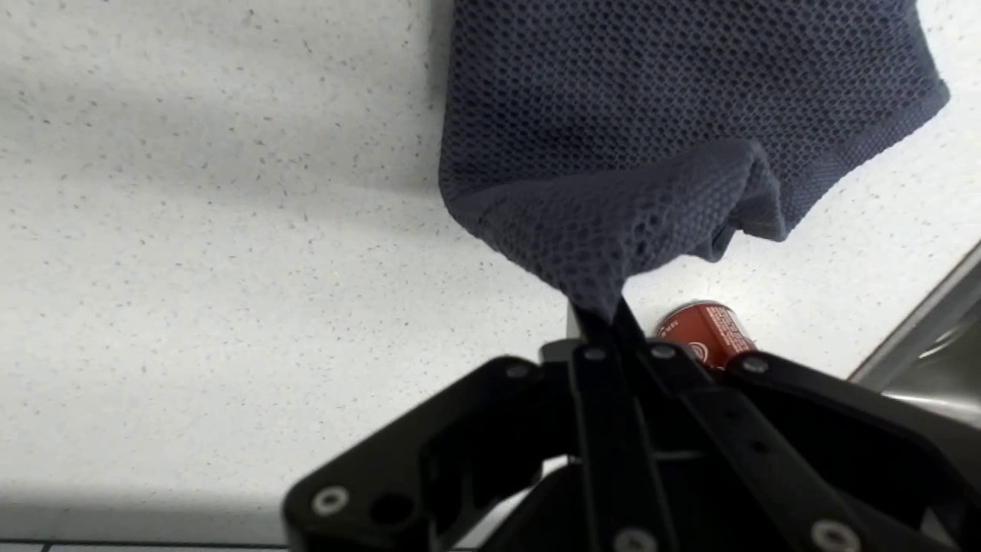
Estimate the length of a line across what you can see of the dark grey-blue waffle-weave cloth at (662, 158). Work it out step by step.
Real size ≈ 21.8 cm
Endpoints: (441, 158), (869, 158)
Apparent size = 869 - 441 = 428 px
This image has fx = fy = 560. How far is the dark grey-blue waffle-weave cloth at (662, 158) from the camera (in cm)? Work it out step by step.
Depth = focal length × real size / apparent size = 560 × 21.8 / 428 = 28.5 cm
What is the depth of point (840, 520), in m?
0.072
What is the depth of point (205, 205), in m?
0.286
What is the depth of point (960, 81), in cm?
28.8
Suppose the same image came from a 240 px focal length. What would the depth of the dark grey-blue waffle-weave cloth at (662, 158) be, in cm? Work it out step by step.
Depth = focal length × real size / apparent size = 240 × 21.8 / 428 = 12.2 cm
